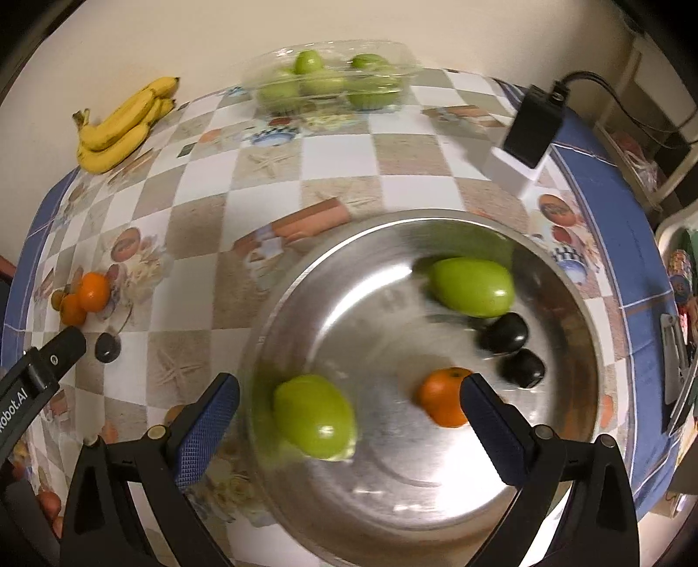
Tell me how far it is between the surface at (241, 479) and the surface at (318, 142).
around 287 mm

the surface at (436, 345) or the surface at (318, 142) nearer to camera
the surface at (436, 345)

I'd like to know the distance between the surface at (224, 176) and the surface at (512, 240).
around 249 mm

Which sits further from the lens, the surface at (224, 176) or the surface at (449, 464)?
the surface at (224, 176)

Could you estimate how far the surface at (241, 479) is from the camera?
around 140 mm

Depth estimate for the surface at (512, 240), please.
around 150 mm

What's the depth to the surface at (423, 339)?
around 164 mm

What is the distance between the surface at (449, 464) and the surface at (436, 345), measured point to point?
around 80 mm

